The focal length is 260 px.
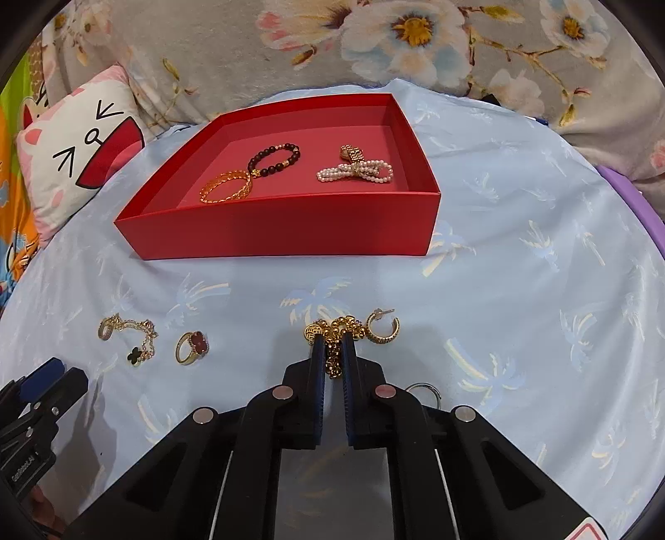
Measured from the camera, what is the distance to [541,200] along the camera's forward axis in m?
0.197

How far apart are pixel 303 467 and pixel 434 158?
28.2cm

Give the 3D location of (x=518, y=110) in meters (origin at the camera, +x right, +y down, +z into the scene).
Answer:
(0.352, -0.323, 0.316)

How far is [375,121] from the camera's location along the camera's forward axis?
295 millimetres

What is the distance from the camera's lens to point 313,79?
375 millimetres

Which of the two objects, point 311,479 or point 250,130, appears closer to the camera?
point 311,479

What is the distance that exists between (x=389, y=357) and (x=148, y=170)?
0.452m

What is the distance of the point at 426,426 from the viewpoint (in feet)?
0.201

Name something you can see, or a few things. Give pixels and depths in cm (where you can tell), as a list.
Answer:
- gold bangle [227, 189]
- red stone [193, 347]: 12.5 cm
- dark bead bracelet [277, 160]
- pale blue sheet [520, 291]: 13.6 cm
- pearl bracelet [355, 173]
- black clover charm [134, 356]: 12.8 cm

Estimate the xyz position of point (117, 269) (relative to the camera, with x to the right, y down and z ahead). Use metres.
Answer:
(-0.212, -0.010, 0.186)

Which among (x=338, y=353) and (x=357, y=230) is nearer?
(x=338, y=353)

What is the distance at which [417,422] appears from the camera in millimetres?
64

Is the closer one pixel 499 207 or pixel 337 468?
pixel 337 468

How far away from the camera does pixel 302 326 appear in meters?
0.139

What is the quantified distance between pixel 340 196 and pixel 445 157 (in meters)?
0.182

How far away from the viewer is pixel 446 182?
0.214m

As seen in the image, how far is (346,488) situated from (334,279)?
0.115 meters

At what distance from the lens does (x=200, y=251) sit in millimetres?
172
